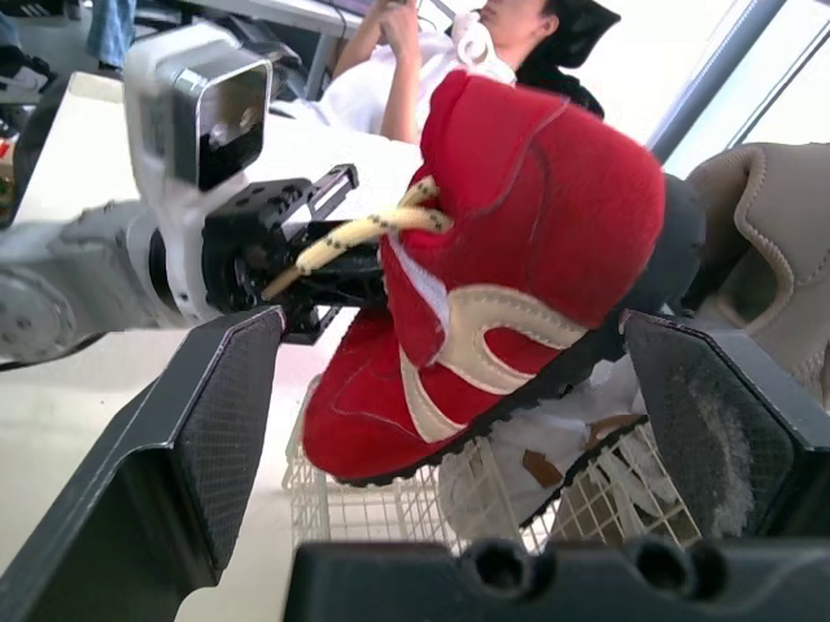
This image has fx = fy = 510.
the red shoe how wide
Give it in mm. -> ~55 millimeters.
